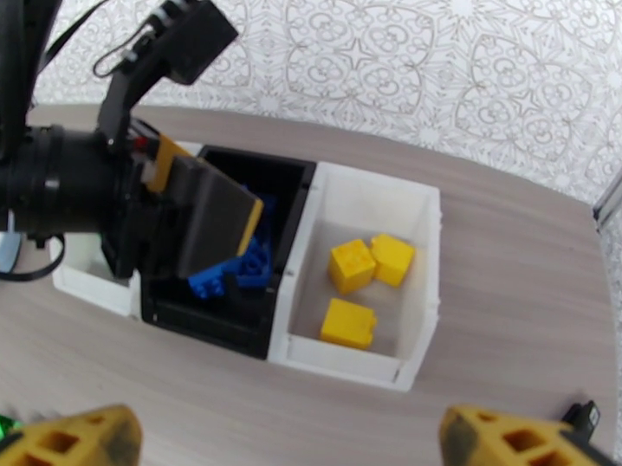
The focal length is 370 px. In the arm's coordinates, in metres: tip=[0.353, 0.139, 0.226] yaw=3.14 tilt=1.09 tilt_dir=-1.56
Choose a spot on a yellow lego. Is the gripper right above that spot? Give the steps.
Yellow lego: at (348, 325)
Spot straight below the gripper: (304, 459)
Offset right in the image ≈ 0.039 m
Offset up in the image ≈ 0.110 m
Image right, in the arm's axes = (cos(yaw), sin(yaw)) = (cos(3.14), sin(3.14)) = (-1.000, 0.002)
Image up, in the arm's axes = (-sin(yaw), cos(yaw)) = (-0.002, -1.000)
Move = offset right * image right + offset up * image up = 0.039 * (-1.000, 0.002) + 0.110 * (-0.002, -1.000) = (-0.039, -0.110) m
New position = tip + move = (0.353, 0.139) + (-0.039, -0.110) = (0.314, 0.029) m
Distance to move = sqrt((-0.039)^2 + (-0.110)^2) = 0.117 m
Lined up (within 0.02 m)? 0.117 >= 0.02, so no
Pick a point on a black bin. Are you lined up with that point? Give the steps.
Black bin: at (245, 308)
Spot straight below the gripper: (304, 459)
Offset right in the image ≈ -0.053 m
Offset up in the image ≈ 0.139 m
Image right, in the arm's axes = (cos(yaw), sin(yaw)) = (cos(3.14), sin(3.14)) = (-1.000, 0.002)
Image up, in the arm's axes = (-sin(yaw), cos(yaw)) = (-0.002, -1.000)
Move = offset right * image right + offset up * image up = -0.053 * (-1.000, 0.002) + 0.139 * (-0.002, -1.000) = (0.053, -0.139) m
New position = tip + move = (0.353, 0.139) + (0.053, -0.139) = (0.406, 0.000) m
Distance to move = sqrt(0.053^2 + (-0.139)^2) = 0.149 m
Lined up (within 0.02 m)? 0.149 >= 0.02, so no
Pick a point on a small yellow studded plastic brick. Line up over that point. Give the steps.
Small yellow studded plastic brick: at (351, 262)
Spot straight below the gripper: (304, 459)
Offset right in the image ≈ 0.044 m
Offset up in the image ≈ 0.164 m
Image right, in the arm's axes = (cos(yaw), sin(yaw)) = (cos(3.14), sin(3.14)) = (-1.000, 0.002)
Image up, in the arm's axes = (-sin(yaw), cos(yaw)) = (-0.002, -1.000)
Move = offset right * image right + offset up * image up = 0.044 * (-1.000, 0.002) + 0.164 * (-0.002, -1.000) = (-0.044, -0.164) m
New position = tip + move = (0.353, 0.139) + (-0.044, -0.164) = (0.309, -0.025) m
Distance to move = sqrt((-0.044)^2 + (-0.164)^2) = 0.170 m
Lined up already (within 0.02 m)? 0.170 >= 0.02, so no
